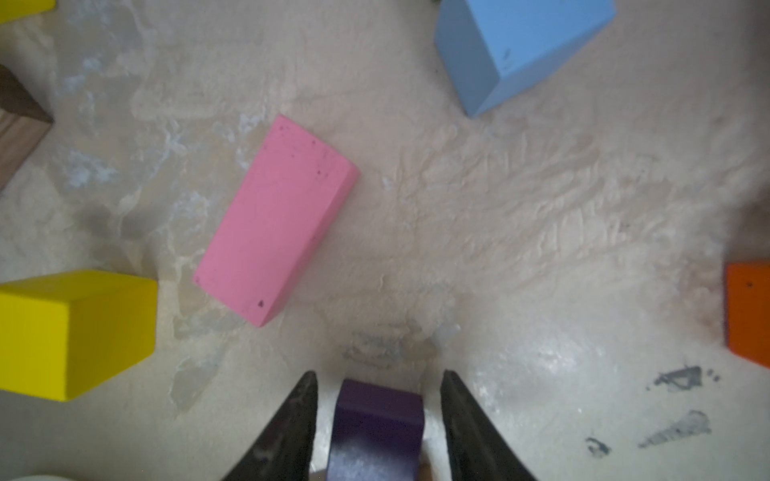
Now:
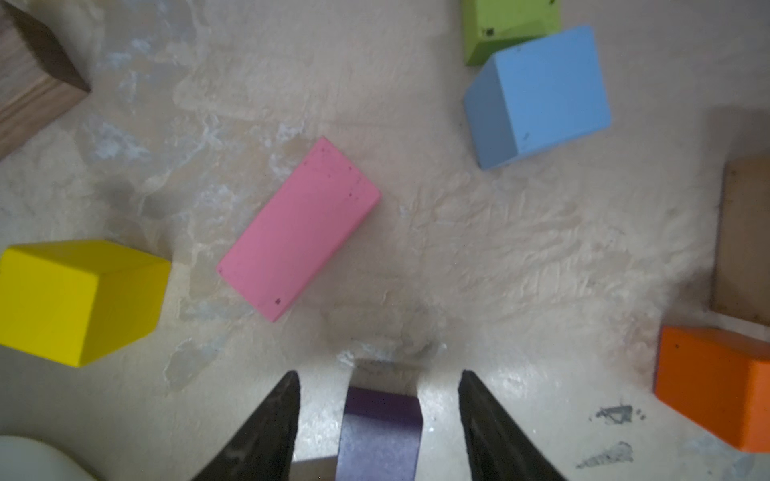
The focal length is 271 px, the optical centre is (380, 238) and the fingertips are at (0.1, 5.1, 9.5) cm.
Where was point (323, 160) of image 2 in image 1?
[283, 140]
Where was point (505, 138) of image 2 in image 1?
[483, 65]
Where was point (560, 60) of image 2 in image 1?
out of view
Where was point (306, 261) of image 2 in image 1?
[283, 255]
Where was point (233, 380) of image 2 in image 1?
[238, 394]
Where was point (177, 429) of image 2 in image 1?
[192, 451]
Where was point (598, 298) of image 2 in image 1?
[636, 242]
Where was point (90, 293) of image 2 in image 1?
[62, 323]
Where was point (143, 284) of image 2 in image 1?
[127, 307]
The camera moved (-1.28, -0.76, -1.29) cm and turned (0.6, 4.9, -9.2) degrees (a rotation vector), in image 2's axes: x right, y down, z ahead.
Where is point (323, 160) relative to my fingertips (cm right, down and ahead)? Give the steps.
Same point in image 1: (283, 140)
Lens distortion: small
Without the rotation = (283, 140) rotated by (-0.6, -4.9, 9.2) degrees = (274, 124)
Shift in x = 274 - 323 = -49 px
Pixels from centre = 274 - 380 = -106 px
Depth = (focal length × move right - pixels from centre × move ahead) / shift = (271 × (-1.28) - (-106) × (-1.29)) / (-49) = (-346.88 - 136.74) / (-49) = -483.62 / (-49) = 9.9 cm
Right of the camera = (x - centre x) × depth / focal length = (323 - 380) × 9.9 / 271 = -2.1 cm
Down from the camera = (y - centre y) × depth / focal length = (160 - 238) × 9.9 / 271 = -2.8 cm
From the fingertips = (right, down, depth) - fingertips = (-2.1, -2.8, 9.9) - (0.1, 5.1, 9.5) = (-2.2, -7.9, 0.4) cm
Between the fingers? no
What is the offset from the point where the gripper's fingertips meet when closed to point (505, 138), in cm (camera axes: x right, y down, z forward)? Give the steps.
Same point in image 1: (483, 65)
Lens distortion: small
Without the rotation = (483, 65) rotated by (-0.6, -4.9, 9.2) degrees = (482, 90)
Shift in y = 90 - 138 = -48 px
Pixels from centre = 90 - 238 = -148 px
Depth = (focal length × move down - pixels from centre × move ahead) / shift = (271 × (-0.76) - (-148) × (-1.29)) / (-48) = (-205.96 - 190.92) / (-48) = -396.88 / (-48) = 8.3 cm
Right of the camera ≈ 3.8 cm
Down from the camera ≈ -2.9 cm
From the fingertips = (right, down, depth) - fingertips = (3.8, -2.9, 8.3) - (0.1, 5.1, 9.5) = (3.7, -8.0, -1.2) cm
Between the fingers? no
